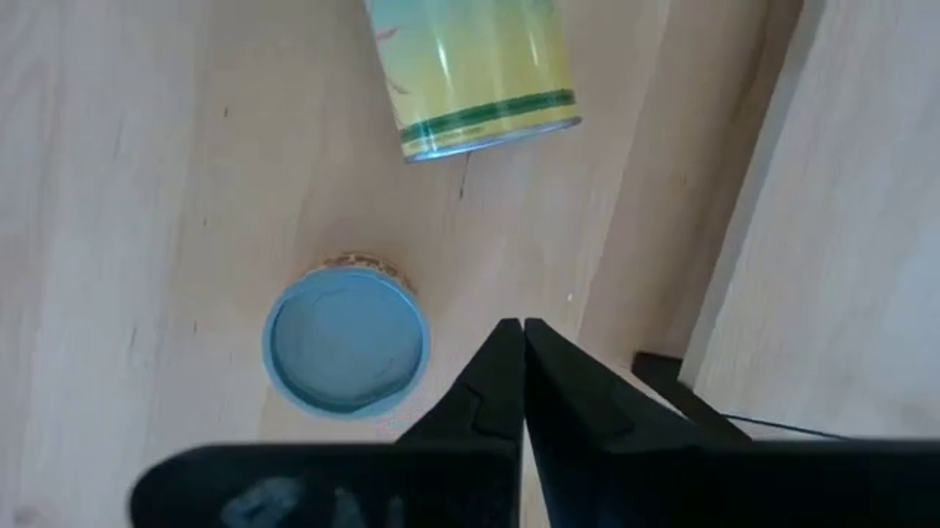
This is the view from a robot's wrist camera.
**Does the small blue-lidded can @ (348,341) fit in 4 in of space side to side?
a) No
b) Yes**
b) Yes

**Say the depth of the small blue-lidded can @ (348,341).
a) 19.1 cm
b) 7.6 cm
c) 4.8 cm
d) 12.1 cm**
a) 19.1 cm

